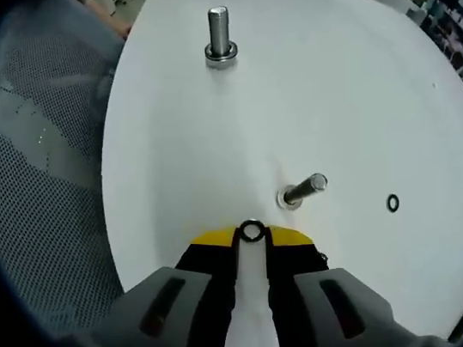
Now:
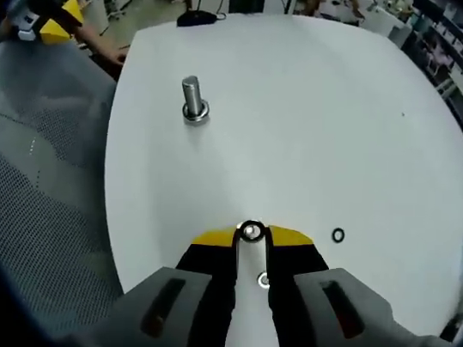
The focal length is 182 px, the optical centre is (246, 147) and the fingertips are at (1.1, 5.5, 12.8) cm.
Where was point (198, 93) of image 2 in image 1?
[226, 28]
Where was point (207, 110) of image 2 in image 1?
[234, 52]
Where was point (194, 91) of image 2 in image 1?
[221, 23]
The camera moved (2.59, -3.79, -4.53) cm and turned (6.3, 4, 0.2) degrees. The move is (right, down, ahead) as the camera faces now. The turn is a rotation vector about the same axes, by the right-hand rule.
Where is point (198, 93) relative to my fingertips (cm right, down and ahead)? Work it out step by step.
In image 1: (226, 28)
Lens distortion: too large to triangulate
Depth by eye ≈ 21.1 cm
Right of the camera ≈ -5.8 cm
Down from the camera ≈ -6.6 cm
Offset = (right, down, depth) - fingertips = (-5.8, -6.6, 21.1) - (1.1, 5.5, 12.8) = (-6.9, -12.1, 8.3) cm
Would the fingertips close on that exact spot? no
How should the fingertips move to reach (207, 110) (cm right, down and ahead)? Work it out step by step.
In image 1: (234, 52)
Lens distortion: too large to triangulate
Depth by eye ≈ 23.8 cm
Right of the camera ≈ -5.2 cm
Down from the camera ≈ -5.0 cm
Offset = (right, down, depth) - fingertips = (-5.2, -5.0, 23.8) - (1.1, 5.5, 12.8) = (-6.3, -10.5, 11.0) cm
Would the fingertips close on that exact spot? no
